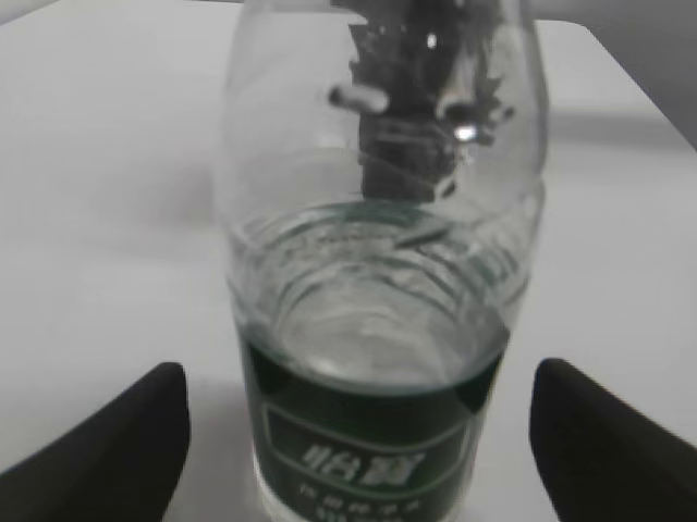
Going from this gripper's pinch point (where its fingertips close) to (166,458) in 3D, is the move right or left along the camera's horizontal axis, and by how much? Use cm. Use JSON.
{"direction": "left", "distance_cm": 3.9}

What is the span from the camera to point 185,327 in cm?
20.2

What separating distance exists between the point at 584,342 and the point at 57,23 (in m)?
0.429

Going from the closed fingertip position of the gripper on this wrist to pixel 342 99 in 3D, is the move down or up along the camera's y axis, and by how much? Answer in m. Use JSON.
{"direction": "up", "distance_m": 0.124}

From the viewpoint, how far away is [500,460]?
167mm

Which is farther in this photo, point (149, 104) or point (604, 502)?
point (149, 104)

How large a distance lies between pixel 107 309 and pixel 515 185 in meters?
0.210

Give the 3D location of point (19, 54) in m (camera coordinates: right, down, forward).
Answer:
(-0.224, -0.129, 0.362)

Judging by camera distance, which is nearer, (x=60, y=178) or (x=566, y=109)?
(x=60, y=178)

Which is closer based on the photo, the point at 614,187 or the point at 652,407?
the point at 652,407

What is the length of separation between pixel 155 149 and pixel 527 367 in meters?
0.223

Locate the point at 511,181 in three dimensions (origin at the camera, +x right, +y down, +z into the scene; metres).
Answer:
(0.088, -0.036, 0.295)

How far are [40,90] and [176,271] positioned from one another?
18.8cm

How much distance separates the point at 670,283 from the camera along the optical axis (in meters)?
0.246

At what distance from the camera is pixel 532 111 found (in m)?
0.369

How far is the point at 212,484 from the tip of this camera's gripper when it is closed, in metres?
0.071

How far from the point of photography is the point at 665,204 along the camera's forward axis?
30.0 centimetres

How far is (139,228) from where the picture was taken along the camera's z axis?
0.799ft

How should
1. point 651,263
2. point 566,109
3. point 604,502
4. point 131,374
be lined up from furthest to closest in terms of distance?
point 566,109, point 651,263, point 131,374, point 604,502

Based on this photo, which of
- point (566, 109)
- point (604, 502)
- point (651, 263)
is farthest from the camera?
point (566, 109)

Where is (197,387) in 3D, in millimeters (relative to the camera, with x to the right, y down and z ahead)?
(-52, 48, 182)

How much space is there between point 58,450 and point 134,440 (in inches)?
0.50

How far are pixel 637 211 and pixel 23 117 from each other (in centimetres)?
34.3

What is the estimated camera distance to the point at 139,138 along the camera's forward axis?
303 millimetres

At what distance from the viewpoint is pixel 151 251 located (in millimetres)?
233

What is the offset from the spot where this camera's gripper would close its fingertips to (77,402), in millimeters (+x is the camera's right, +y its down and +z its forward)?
(-89, 18, 51)

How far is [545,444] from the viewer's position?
112 mm
